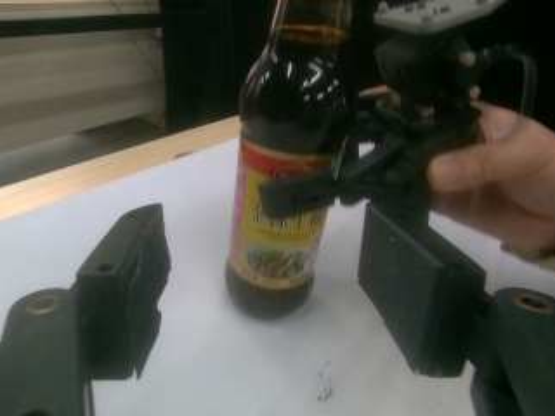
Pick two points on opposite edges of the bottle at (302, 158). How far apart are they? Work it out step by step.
Real size: about 5.4 cm
Edges: (240, 153), (337, 162)
Apparent size = sqrt((337 - 240)^2 + (162 - 153)^2) = 97 px
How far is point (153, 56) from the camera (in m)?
1.73
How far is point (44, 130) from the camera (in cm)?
148.2
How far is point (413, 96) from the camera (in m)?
0.20
